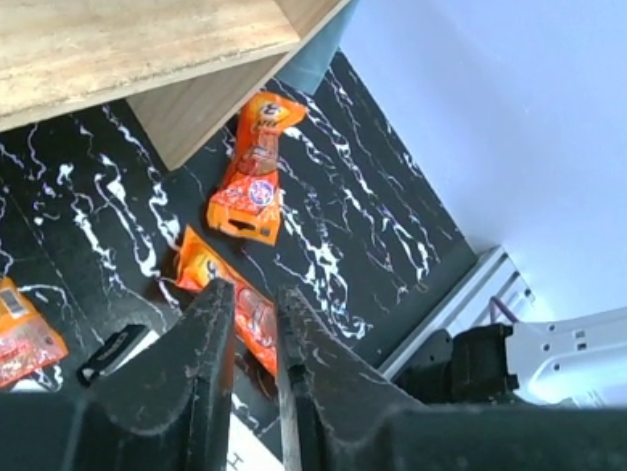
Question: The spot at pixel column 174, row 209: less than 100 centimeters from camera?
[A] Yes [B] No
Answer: A

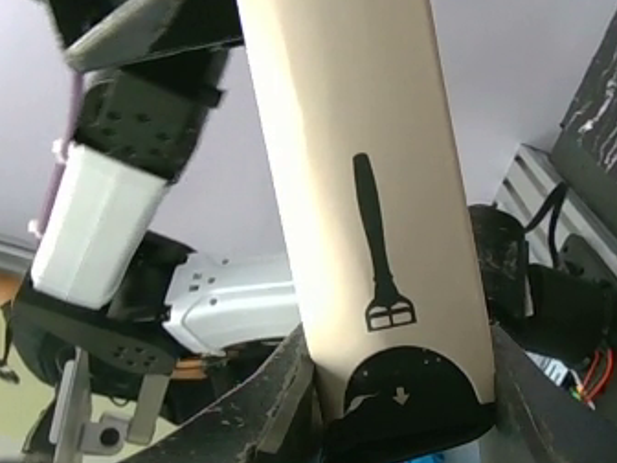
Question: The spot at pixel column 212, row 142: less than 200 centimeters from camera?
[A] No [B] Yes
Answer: B

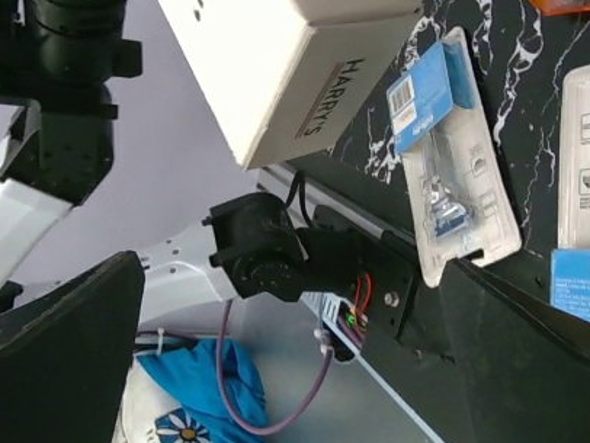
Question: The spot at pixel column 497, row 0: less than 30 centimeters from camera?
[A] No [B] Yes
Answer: A

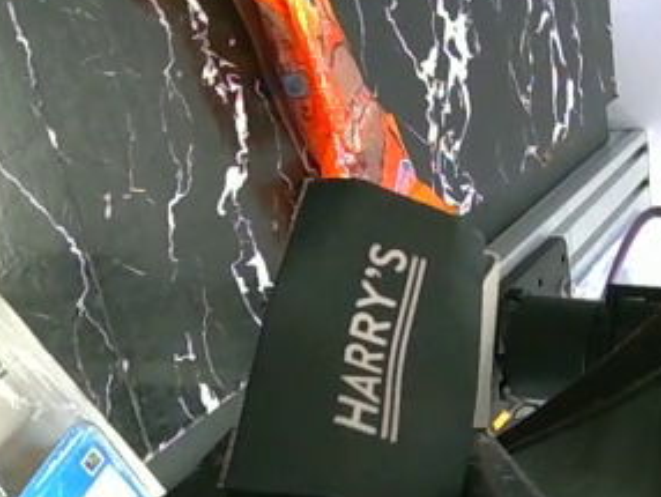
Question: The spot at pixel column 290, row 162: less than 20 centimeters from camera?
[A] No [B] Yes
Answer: A

